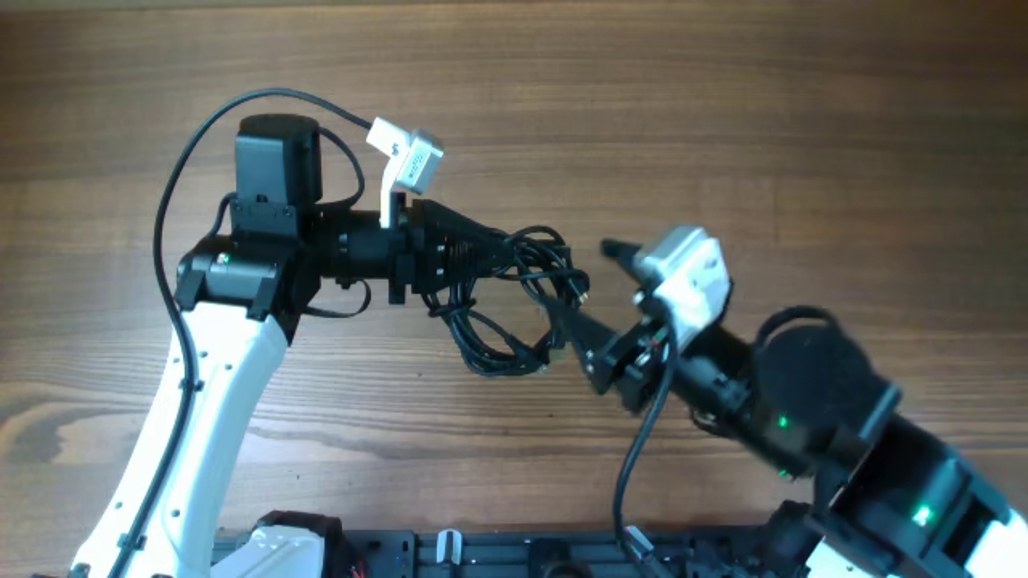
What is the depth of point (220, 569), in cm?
55.4
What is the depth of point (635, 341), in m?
0.476
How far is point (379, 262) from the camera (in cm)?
58.1
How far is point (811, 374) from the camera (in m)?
0.384
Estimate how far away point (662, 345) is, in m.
0.474
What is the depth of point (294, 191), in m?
0.548
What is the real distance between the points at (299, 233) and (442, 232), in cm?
10.9
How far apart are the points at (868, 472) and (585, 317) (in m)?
0.196
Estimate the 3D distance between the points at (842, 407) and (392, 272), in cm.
32.9
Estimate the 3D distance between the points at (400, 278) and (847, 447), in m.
0.351
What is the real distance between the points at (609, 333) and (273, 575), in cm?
33.6
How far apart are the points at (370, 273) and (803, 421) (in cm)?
34.7
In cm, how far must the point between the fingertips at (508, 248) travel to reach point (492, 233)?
1.9
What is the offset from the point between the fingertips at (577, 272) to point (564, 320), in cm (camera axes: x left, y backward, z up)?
1.1, 1.6, -3.5
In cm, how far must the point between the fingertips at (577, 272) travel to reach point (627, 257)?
4.1
